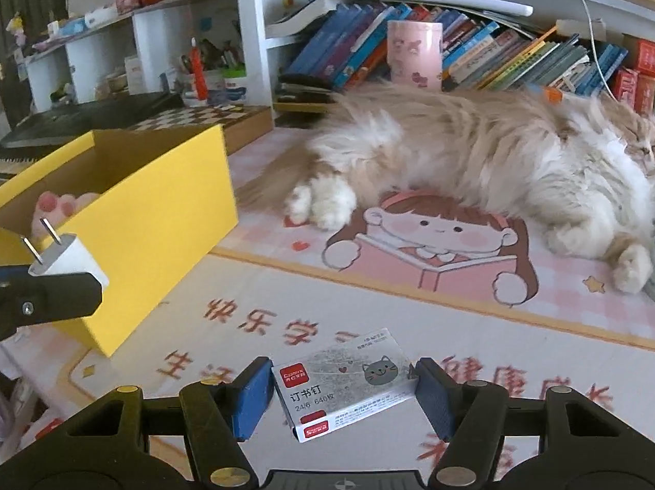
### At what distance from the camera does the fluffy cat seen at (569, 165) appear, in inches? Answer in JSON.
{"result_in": 14.3}

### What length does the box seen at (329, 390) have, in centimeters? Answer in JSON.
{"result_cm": 4.8}

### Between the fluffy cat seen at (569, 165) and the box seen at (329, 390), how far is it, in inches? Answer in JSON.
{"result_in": 15.1}

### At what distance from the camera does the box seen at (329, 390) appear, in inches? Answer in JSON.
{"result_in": 5.1}

